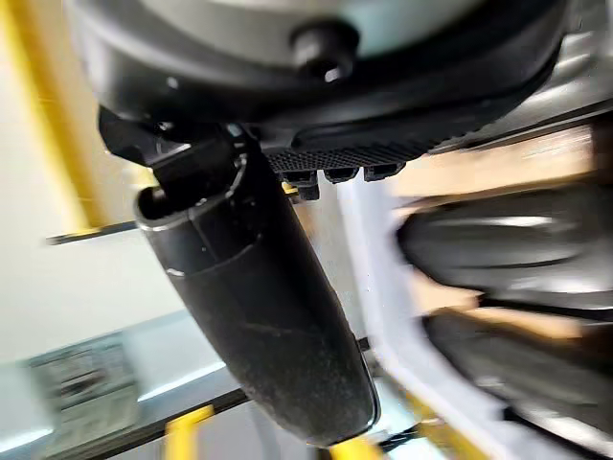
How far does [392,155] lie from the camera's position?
0.260ft

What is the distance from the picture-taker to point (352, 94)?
0.172 feet

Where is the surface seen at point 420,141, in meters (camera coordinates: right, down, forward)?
(0.027, -0.023, 0.069)

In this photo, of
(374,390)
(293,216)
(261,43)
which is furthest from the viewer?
(374,390)

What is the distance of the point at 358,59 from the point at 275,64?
1.4cm

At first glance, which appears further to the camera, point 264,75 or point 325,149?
point 325,149

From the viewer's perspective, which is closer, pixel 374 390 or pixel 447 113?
pixel 447 113

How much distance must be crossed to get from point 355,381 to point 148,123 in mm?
80

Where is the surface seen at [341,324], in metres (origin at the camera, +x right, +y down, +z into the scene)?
(0.010, 0.023, 0.077)

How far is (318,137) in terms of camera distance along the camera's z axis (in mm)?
62

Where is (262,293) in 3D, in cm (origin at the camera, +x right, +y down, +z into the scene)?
(-1.0, 1.2, 6.4)

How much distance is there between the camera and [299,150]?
70 mm

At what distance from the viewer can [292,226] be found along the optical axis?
0.223 ft

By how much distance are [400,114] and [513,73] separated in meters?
0.020

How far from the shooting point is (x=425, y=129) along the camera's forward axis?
62 millimetres

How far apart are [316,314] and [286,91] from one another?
4.9cm

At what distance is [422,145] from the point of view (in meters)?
0.071

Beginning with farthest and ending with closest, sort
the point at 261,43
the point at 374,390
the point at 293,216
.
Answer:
the point at 374,390
the point at 293,216
the point at 261,43

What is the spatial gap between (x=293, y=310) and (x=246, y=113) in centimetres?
4.3

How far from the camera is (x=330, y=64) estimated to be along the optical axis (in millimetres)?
47

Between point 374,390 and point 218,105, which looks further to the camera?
point 374,390

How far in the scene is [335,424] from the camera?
0.084m

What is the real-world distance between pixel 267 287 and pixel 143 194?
33 mm
